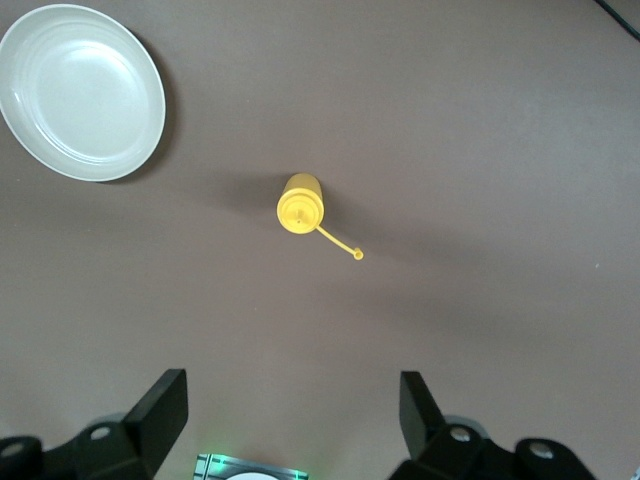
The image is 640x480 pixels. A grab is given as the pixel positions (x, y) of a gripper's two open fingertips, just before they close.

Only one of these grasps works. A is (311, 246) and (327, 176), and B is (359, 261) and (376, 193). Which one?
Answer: A

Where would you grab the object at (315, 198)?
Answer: [[289, 242], [315, 172]]

